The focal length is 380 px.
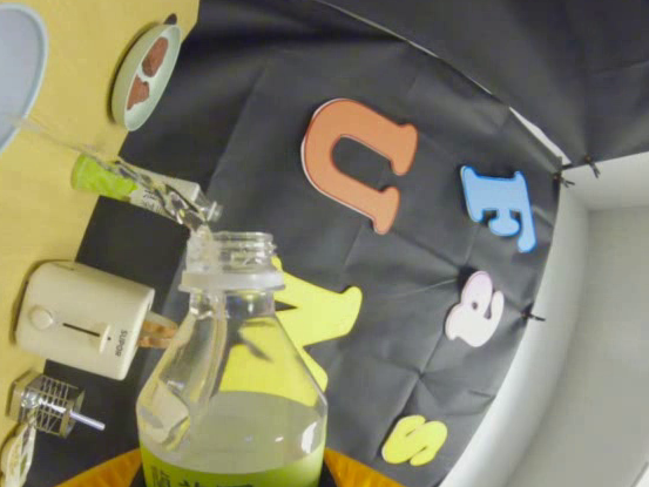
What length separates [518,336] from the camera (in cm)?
114.5

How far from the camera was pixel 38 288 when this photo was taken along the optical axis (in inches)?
15.69

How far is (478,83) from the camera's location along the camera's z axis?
0.989m

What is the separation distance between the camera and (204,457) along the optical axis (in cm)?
8.4

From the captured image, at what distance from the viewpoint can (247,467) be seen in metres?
0.085

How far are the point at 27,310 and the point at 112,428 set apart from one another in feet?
1.440

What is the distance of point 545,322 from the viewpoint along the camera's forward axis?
3.969ft

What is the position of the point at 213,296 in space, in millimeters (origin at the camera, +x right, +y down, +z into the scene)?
(-33, 18, 108)

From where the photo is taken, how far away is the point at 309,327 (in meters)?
0.818

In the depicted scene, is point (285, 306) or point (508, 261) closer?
point (285, 306)

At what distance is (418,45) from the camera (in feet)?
2.922

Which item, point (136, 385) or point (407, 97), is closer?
point (136, 385)

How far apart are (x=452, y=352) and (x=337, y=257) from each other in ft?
1.634

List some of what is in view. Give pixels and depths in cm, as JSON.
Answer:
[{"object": "bottle", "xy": [234, 423], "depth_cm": 9.1}]

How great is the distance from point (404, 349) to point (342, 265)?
0.317 meters

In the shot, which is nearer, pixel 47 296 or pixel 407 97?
pixel 47 296

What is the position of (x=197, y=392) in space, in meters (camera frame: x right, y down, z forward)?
(-0.035, 0.048, 0.094)
